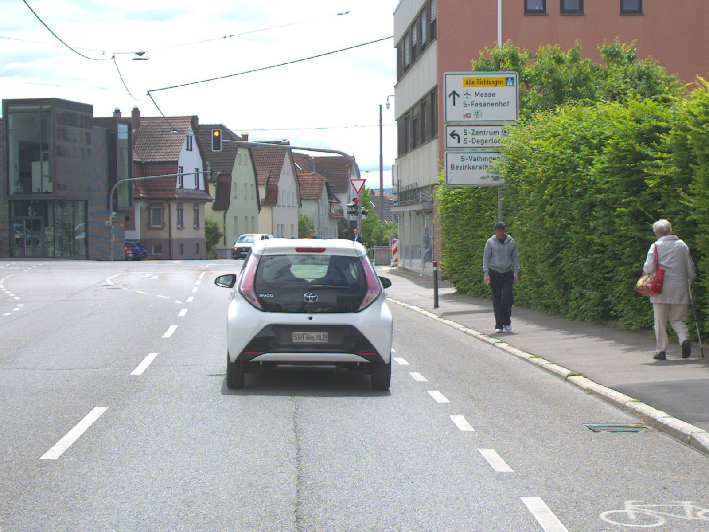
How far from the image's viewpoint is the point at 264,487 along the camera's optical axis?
9.19 m

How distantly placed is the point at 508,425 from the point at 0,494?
4.79m

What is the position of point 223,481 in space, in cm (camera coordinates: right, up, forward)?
(-81, -132, 939)

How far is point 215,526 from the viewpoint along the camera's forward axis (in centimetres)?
803

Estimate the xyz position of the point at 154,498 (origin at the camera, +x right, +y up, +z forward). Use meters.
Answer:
(-1.17, -1.36, 8.92)

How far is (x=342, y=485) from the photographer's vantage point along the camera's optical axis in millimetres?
9351

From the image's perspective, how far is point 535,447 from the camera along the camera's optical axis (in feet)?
36.6

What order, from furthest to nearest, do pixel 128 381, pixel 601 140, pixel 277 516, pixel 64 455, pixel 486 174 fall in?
pixel 486 174, pixel 601 140, pixel 128 381, pixel 64 455, pixel 277 516

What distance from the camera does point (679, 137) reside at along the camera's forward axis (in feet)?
65.3

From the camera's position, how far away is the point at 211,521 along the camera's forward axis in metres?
8.16

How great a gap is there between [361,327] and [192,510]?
560 cm

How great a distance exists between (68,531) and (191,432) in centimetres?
383

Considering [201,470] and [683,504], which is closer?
[683,504]

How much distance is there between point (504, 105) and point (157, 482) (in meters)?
21.7

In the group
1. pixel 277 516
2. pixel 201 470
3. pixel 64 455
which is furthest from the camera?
pixel 64 455

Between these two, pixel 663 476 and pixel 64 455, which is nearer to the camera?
pixel 663 476

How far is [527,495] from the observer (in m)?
9.01

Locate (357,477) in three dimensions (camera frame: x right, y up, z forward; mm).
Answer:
(19, -1348, 9764)

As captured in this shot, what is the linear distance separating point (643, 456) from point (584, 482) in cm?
124

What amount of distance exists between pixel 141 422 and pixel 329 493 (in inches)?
139

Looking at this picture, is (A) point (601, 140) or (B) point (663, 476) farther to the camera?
(A) point (601, 140)

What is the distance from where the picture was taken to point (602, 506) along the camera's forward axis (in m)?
8.69

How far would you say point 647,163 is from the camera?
66.7 ft
